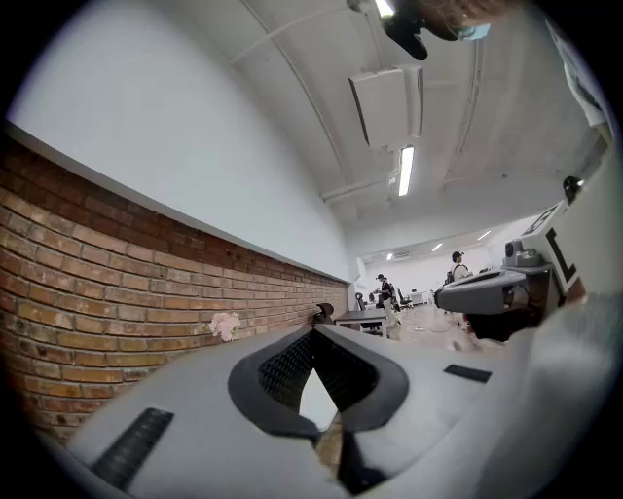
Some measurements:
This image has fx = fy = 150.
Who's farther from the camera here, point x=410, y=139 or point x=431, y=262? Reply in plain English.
I'd go with point x=431, y=262.
